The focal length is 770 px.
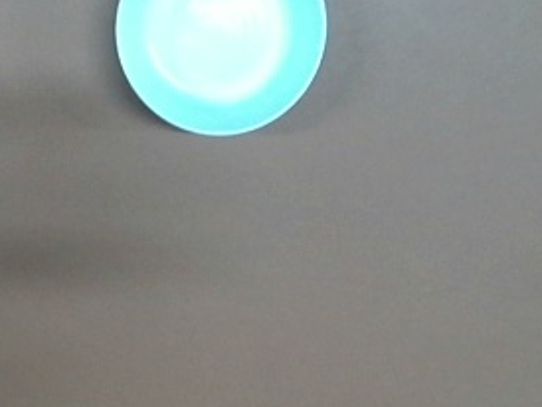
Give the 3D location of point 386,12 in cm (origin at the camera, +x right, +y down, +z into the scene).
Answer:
(6.9, -11.6, 48.5)

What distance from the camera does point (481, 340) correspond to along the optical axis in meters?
0.546

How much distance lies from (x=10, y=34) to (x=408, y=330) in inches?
12.85

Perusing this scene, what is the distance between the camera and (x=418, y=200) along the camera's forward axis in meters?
0.516

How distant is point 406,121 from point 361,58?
1.97 inches

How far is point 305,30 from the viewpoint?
1.517 ft

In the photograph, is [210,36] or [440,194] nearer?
[210,36]

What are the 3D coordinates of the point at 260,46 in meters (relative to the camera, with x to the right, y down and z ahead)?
(-0.008, -0.095, 0.473)

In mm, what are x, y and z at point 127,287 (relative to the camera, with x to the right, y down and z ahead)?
(-97, 57, 506)

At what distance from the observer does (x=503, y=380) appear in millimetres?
555

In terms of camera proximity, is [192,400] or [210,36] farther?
[192,400]

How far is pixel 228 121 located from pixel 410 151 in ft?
0.398

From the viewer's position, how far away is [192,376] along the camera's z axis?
1.728 ft

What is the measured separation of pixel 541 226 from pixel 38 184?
0.330 metres

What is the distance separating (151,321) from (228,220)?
8.7 cm

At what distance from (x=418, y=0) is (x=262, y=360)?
254 mm

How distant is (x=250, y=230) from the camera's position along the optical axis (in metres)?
0.507

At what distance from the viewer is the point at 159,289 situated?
509 millimetres

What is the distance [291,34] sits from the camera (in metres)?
0.470

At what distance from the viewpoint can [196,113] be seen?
1.541 feet
